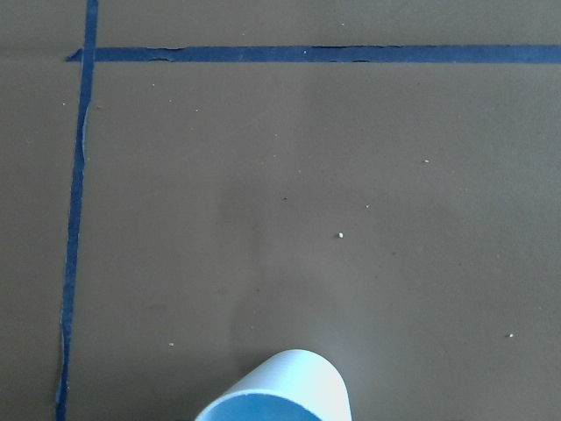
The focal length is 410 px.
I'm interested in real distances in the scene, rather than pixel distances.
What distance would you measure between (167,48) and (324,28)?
4.18 inches

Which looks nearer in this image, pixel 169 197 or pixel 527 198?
pixel 527 198

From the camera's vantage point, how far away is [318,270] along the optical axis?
0.252 metres

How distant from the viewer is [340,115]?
0.249m

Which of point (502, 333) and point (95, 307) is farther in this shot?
point (95, 307)

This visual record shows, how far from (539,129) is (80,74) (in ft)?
0.981

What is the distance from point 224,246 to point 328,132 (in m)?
0.098

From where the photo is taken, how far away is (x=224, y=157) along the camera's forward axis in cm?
26.5

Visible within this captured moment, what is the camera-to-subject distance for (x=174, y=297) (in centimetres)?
27.3

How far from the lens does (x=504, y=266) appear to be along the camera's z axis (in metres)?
0.229

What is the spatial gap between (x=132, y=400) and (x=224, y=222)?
141 mm

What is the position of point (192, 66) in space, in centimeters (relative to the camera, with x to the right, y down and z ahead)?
(-5.9, -9.5, 27.0)

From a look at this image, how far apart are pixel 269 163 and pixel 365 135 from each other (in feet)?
0.202

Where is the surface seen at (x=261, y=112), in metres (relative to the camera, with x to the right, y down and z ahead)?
(-0.013, -0.062, 0.260)

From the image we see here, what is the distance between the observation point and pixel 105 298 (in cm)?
28.5

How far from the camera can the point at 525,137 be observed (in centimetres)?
22.6

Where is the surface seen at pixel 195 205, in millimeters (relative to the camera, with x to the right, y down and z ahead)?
(-58, -2, 270)

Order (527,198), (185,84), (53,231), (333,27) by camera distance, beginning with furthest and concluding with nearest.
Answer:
(53,231) → (185,84) → (333,27) → (527,198)

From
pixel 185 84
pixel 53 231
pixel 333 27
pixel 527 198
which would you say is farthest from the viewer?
pixel 53 231

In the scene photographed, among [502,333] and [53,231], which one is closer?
[502,333]

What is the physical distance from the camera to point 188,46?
271mm

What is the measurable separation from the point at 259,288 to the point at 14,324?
0.194 m

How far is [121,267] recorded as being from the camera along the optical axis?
28.2cm
